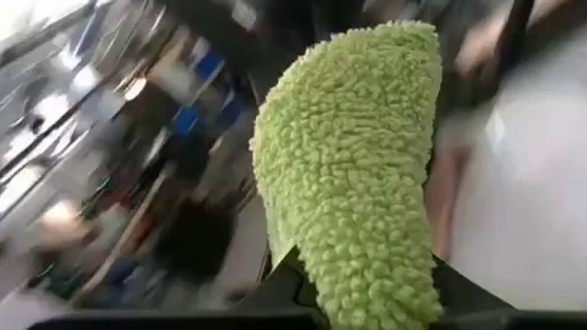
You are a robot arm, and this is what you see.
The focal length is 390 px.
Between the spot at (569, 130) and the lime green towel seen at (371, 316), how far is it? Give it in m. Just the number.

0.42

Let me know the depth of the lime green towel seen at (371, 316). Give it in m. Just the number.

0.06

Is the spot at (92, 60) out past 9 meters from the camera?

no

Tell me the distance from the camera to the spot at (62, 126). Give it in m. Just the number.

4.24

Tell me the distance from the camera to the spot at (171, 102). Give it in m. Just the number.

4.43

